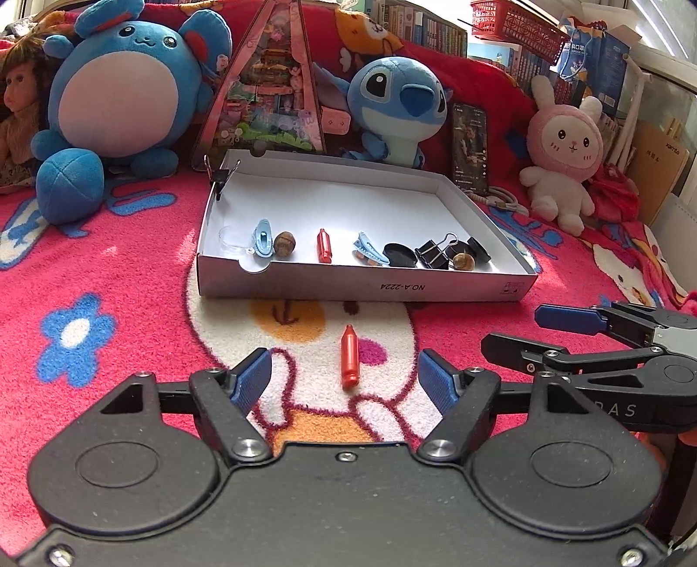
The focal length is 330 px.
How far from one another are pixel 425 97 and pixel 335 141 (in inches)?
5.39

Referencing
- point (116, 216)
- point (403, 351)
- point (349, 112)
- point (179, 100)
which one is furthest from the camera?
point (349, 112)

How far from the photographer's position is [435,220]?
38.6 centimetres

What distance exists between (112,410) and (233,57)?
0.367 meters

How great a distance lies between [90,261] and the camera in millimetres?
200

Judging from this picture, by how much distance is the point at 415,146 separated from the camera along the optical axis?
430 mm

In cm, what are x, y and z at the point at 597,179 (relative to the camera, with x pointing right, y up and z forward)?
(55.6, 21.1, 54.0)

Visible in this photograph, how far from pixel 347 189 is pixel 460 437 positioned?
14.39 inches

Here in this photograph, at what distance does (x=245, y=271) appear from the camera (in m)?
0.200

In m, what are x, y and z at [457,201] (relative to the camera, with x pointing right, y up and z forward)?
(0.147, 0.098, 0.409)

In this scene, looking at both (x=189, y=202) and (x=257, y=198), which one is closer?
(x=189, y=202)

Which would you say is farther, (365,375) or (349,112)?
(349,112)

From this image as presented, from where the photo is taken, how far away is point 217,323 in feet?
0.643

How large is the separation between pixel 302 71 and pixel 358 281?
266 millimetres

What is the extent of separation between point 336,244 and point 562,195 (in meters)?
0.481

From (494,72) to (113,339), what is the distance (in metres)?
0.643

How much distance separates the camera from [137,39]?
22.9 centimetres

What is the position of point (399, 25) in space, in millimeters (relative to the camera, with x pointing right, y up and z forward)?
(94, 440, 446)

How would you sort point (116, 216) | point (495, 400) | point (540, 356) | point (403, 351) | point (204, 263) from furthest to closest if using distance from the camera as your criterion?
point (116, 216), point (403, 351), point (204, 263), point (540, 356), point (495, 400)

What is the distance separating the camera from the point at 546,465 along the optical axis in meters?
0.047

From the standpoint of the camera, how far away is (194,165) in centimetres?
36.8

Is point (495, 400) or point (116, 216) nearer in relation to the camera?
point (495, 400)

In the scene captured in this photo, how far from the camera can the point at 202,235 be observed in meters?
0.203
